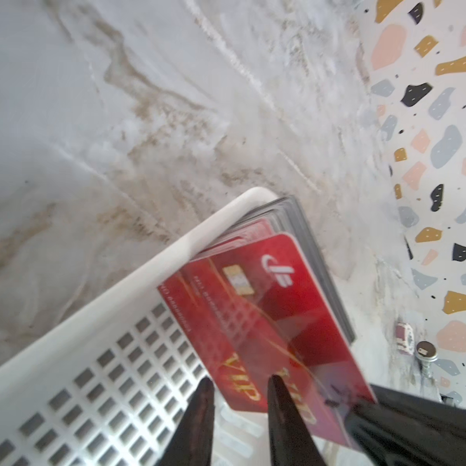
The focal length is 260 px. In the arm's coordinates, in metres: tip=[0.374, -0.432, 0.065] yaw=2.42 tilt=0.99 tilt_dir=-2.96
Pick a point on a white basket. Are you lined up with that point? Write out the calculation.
White basket: pixel (86, 400)
Going straight down, the gripper lands at: (175, 371)
Error right in the image: about -0.039 m
Error up in the image: about -0.005 m
Image right, in the arm's axes = (cos(yaw), sin(yaw)) = (cos(2.42), sin(2.42)) = (-0.751, 0.661)
Image up, in the arm's axes = (-sin(yaw), cos(yaw)) = (-0.661, -0.751)
Move = error right * image right + error up * image up = -0.039 * (-0.751, 0.661) + (-0.005) * (-0.661, -0.751) = (0.033, -0.022) m
Target = tip + move = (0.374, -0.432) + (0.033, -0.022) = (0.407, -0.454) m
Distance to move = sqrt(0.033^2 + (-0.022)^2) = 0.040 m
Lined up (within 0.02 m)? 0.040 >= 0.02, so no
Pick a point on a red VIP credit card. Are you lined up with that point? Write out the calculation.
Red VIP credit card: pixel (254, 287)
Going straight down, the gripper lands at: (175, 371)
Error right in the image: about -0.007 m, ignoring height (the point only appears right of the landing spot because of the viewpoint)
Error up in the image: about 0.034 m
Image right, in the arm's axes = (cos(yaw), sin(yaw)) = (cos(2.42), sin(2.42)) = (-0.751, 0.661)
Image up, in the arm's axes = (-sin(yaw), cos(yaw)) = (-0.661, -0.751)
Move = error right * image right + error up * image up = -0.007 * (-0.751, 0.661) + 0.034 * (-0.661, -0.751) = (-0.017, -0.030) m
Target = tip + move = (0.374, -0.432) + (-0.017, -0.030) = (0.357, -0.462) m
Distance to move = sqrt((-0.017)^2 + (-0.030)^2) = 0.034 m
Lined up (within 0.02 m)? 0.034 >= 0.02, so no
